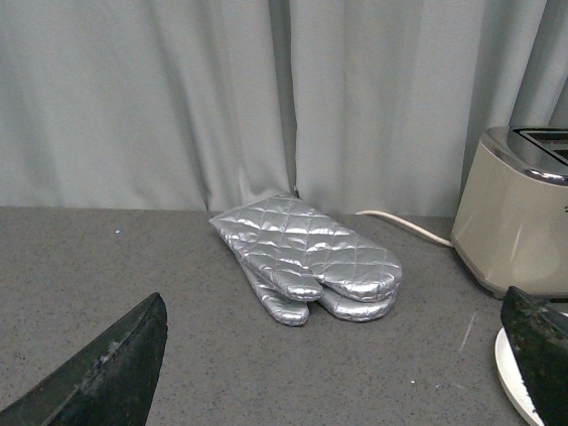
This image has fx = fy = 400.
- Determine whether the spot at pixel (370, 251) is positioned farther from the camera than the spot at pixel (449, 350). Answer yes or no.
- yes
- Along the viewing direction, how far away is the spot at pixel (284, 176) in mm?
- about 654 mm
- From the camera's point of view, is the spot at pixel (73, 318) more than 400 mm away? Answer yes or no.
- yes
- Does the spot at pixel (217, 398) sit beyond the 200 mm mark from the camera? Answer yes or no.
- yes
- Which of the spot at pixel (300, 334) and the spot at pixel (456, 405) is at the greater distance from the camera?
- the spot at pixel (300, 334)
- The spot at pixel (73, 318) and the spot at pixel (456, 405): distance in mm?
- about 432 mm
